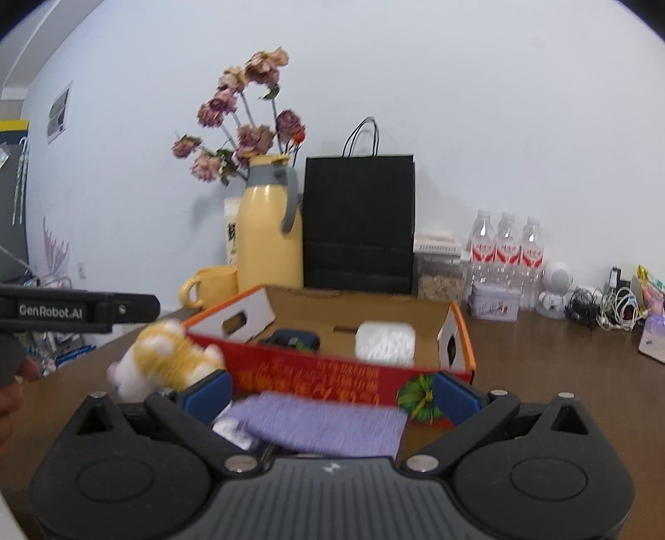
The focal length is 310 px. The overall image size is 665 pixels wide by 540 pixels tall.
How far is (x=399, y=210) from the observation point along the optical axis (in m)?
0.61

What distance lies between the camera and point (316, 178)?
26.10 inches

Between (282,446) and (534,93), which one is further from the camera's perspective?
(534,93)

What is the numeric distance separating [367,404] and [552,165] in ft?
2.35

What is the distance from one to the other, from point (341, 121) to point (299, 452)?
0.75 m

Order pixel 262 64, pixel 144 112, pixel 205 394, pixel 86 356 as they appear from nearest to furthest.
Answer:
pixel 205 394 < pixel 86 356 < pixel 262 64 < pixel 144 112

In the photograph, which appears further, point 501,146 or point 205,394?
point 501,146

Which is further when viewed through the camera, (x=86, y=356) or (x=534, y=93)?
(x=534, y=93)

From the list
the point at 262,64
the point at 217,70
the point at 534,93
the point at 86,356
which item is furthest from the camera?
the point at 217,70

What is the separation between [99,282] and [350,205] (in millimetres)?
1308

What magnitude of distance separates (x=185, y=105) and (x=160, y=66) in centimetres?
29.8

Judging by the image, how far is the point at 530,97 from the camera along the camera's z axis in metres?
0.52

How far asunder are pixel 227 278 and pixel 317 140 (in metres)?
0.43

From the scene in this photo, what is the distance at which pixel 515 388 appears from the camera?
33.8cm

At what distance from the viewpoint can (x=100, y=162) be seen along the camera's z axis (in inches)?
39.94

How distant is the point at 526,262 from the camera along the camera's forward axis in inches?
23.88

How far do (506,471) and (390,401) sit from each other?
9.52 inches

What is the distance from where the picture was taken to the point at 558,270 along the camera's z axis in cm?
57.5

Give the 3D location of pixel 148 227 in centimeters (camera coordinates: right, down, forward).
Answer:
(-70.1, -27.6, 99.5)

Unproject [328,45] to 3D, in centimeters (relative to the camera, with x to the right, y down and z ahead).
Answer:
(-1.3, -69.9, 63.6)

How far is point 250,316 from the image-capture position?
19.09 inches

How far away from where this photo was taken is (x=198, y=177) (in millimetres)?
617

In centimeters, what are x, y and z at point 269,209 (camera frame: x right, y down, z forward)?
(-12.1, -17.0, 56.0)
